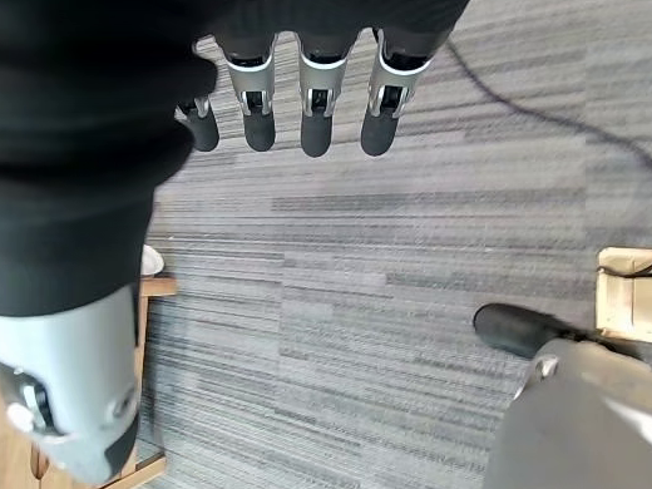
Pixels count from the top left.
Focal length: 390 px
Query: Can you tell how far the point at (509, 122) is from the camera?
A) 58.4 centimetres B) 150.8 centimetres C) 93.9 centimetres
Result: A)
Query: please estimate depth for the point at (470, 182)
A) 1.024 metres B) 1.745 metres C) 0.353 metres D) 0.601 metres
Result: D)
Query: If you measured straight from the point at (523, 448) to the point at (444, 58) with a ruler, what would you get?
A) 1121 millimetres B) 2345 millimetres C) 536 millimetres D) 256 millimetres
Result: C)
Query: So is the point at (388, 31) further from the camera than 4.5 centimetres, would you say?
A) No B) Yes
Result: B)
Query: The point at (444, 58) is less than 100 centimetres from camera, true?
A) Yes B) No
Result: A)
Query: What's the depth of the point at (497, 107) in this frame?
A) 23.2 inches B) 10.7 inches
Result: A)
